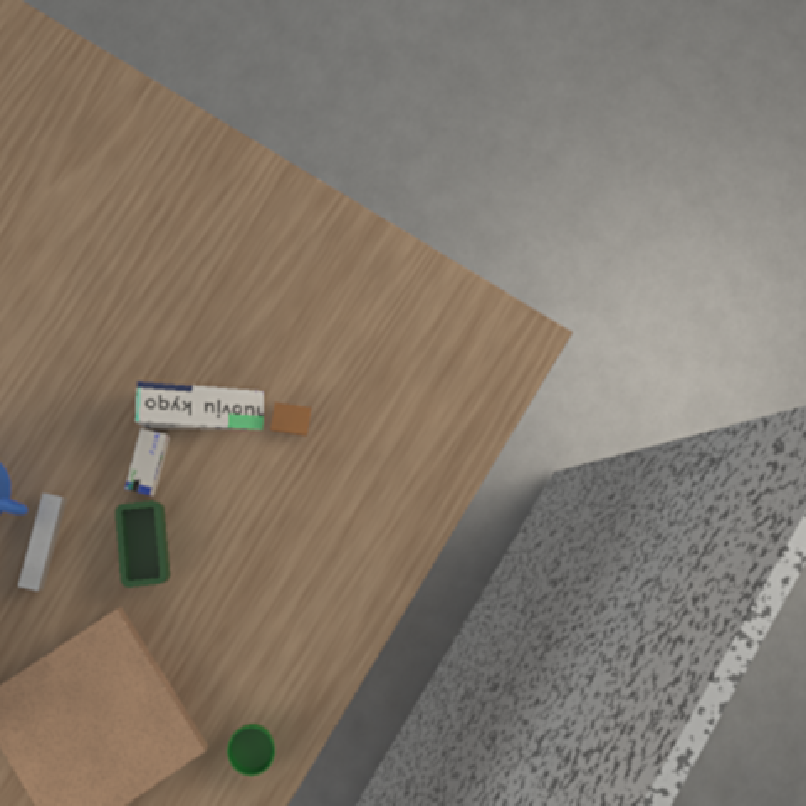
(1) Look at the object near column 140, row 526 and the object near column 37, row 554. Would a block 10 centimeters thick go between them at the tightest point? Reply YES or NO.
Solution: NO.
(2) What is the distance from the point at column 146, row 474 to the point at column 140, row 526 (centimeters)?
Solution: 6 centimeters.
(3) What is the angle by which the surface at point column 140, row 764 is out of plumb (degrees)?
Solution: 90°.
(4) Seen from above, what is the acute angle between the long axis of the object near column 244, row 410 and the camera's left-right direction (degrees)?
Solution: 0°.
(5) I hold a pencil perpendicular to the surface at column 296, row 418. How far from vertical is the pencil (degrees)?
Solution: 0°.
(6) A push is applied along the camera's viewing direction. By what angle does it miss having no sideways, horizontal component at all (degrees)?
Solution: 9°.
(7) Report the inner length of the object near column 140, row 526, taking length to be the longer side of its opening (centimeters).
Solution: 7 centimeters.
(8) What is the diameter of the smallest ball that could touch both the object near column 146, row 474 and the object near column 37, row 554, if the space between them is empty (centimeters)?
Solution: 7 centimeters.
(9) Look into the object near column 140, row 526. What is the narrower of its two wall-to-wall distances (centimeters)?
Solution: 4 centimeters.
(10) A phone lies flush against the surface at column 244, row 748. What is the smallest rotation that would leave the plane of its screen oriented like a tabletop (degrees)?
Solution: 0°.
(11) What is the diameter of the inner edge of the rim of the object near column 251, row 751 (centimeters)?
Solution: 5 centimeters.
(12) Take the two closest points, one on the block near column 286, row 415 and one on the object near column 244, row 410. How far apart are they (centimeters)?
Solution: 1 centimeter.
